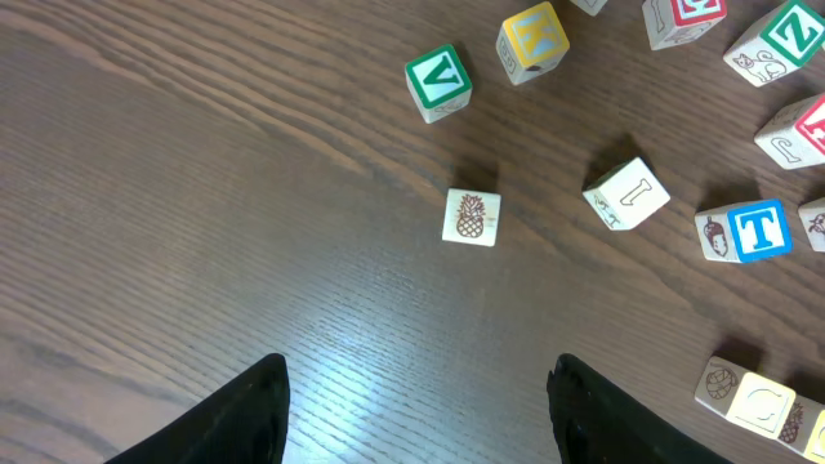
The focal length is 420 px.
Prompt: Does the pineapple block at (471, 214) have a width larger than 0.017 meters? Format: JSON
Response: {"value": true}

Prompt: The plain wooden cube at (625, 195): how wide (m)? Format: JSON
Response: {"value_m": 0.04}

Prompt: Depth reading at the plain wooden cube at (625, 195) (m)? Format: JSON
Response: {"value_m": 0.23}

